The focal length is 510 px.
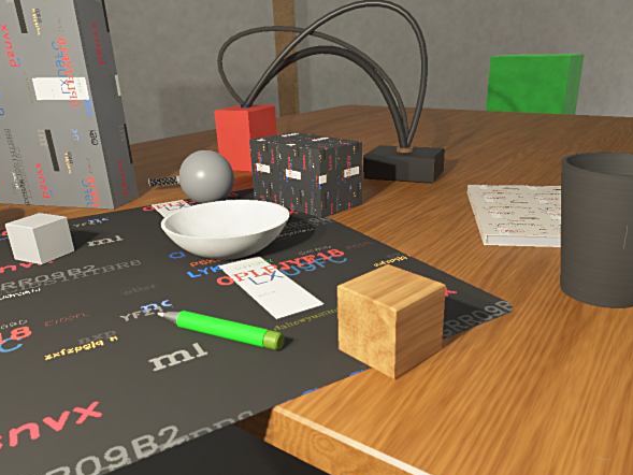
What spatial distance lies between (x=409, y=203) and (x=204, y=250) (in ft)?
0.926

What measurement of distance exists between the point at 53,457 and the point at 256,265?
0.787 feet

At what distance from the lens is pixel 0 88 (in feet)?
2.076

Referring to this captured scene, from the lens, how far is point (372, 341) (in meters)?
0.298

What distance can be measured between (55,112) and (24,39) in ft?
0.268

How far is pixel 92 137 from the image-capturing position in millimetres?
622

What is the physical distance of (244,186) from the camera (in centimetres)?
73.9

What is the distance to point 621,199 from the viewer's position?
0.328 meters

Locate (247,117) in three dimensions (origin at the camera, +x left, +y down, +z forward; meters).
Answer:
(0.104, -0.181, 0.793)

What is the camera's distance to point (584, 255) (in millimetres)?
359

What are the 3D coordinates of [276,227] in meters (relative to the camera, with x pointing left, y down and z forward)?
(0.035, -0.009, 0.462)

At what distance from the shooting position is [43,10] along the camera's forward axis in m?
0.584

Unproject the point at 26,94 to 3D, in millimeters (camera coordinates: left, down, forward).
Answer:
(341, -168, 626)

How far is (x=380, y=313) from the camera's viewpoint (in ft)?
0.939

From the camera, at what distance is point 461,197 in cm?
64.9

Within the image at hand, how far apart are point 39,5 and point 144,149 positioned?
0.471 metres

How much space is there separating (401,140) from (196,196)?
30.8 centimetres
